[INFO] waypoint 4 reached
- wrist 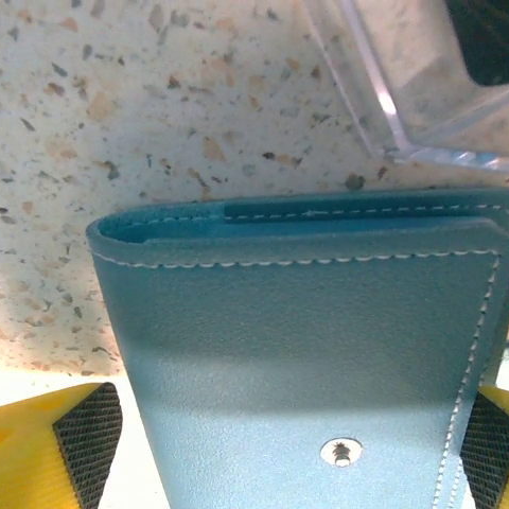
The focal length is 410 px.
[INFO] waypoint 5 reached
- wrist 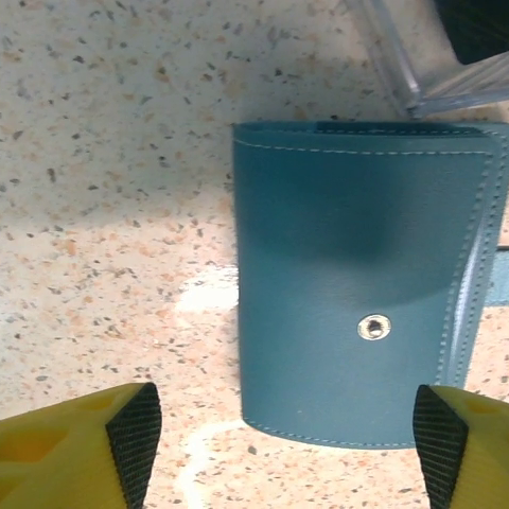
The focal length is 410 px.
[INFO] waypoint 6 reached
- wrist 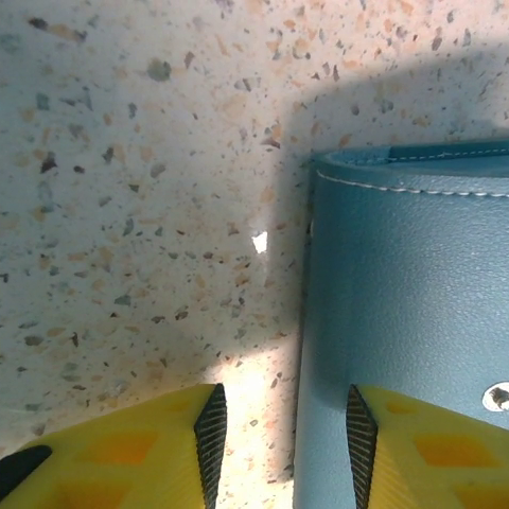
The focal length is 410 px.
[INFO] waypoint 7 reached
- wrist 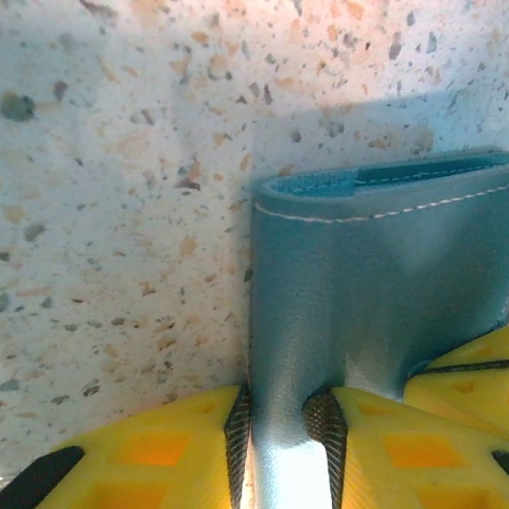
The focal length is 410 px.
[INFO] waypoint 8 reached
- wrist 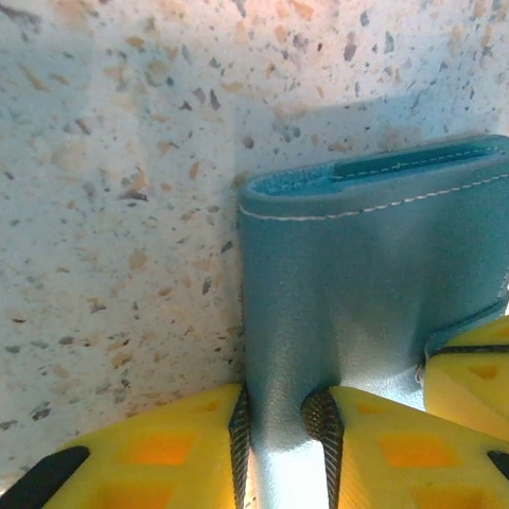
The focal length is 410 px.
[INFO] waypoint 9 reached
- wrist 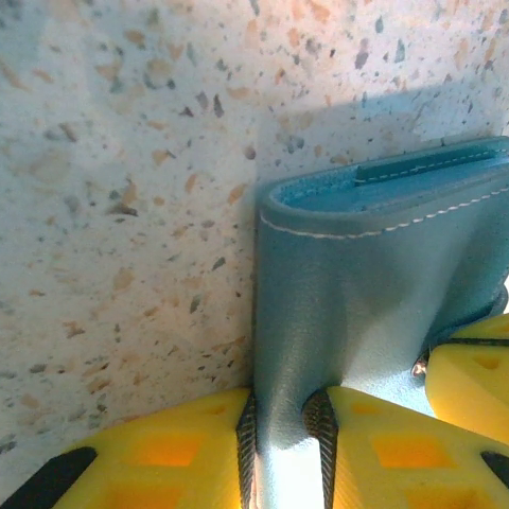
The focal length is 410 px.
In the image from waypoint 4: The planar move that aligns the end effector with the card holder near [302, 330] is 0.3 centimetres to the right and 2.9 centimetres up.
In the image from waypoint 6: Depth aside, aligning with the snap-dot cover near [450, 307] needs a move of 3.4 centimetres to the right and 2.4 centimetres up.
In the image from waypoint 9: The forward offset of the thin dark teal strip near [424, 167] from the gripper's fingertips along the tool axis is 2.1 centimetres.
